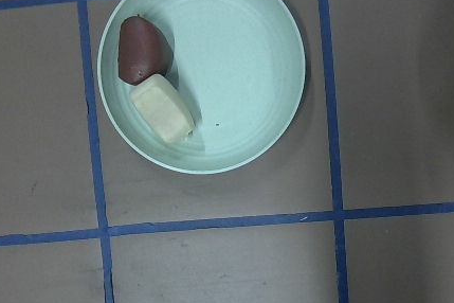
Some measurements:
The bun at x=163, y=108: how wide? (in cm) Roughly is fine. ~4 cm
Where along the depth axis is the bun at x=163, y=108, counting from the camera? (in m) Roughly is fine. ~0.45 m
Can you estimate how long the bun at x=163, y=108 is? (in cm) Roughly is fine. ~6 cm
